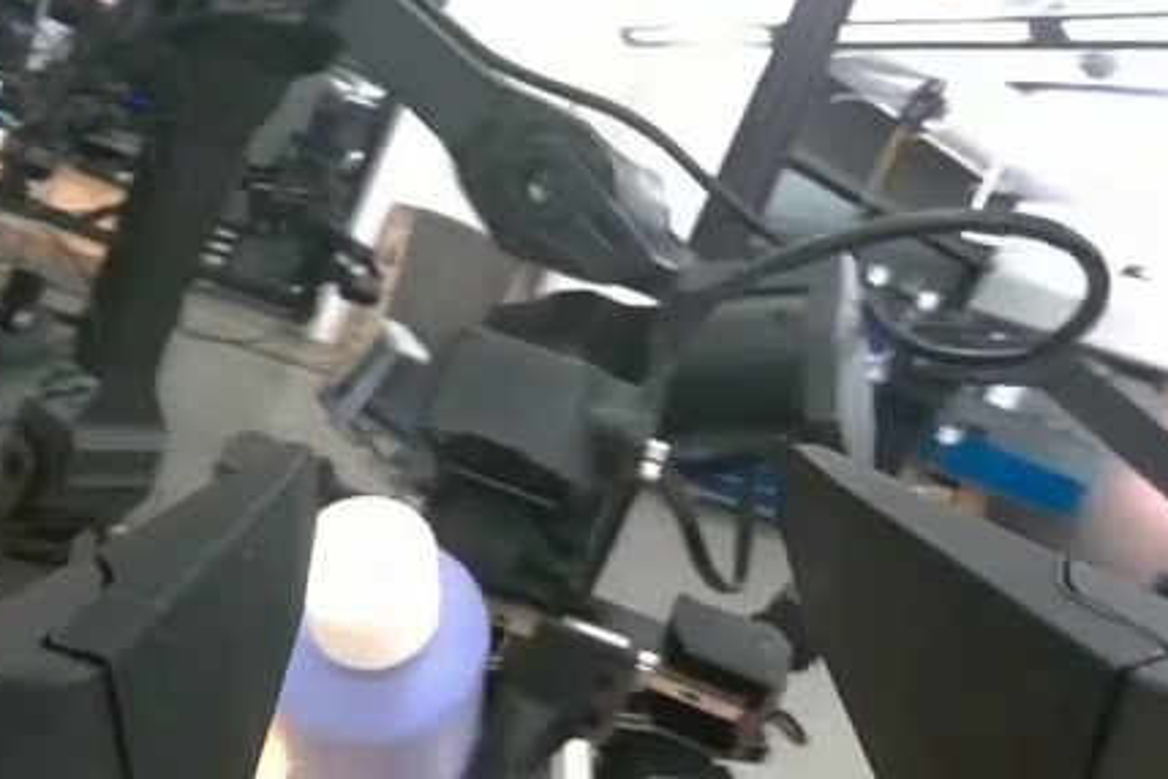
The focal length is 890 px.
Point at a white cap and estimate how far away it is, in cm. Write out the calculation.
Location: (377, 551)
Opposite edges: (372, 497), (372, 668)
Size in the image = 668 - 497 = 171 px
Actual size ~ 3.4 cm
Depth = focal length * actual size / size in the image = 890 * 3.4 / 171 = 17.7 cm
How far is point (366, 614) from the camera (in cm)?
16.8
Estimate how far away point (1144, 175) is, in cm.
374.4
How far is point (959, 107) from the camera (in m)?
4.06
